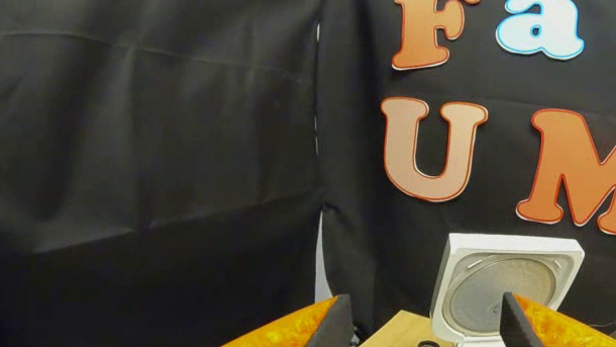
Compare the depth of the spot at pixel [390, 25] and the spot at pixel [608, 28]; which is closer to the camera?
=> The spot at pixel [608, 28].
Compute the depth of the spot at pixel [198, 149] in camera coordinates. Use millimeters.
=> 779 millimetres.
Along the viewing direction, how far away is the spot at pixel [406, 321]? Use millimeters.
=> 806 millimetres.
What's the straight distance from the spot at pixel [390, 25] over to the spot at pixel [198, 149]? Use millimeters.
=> 689 millimetres.
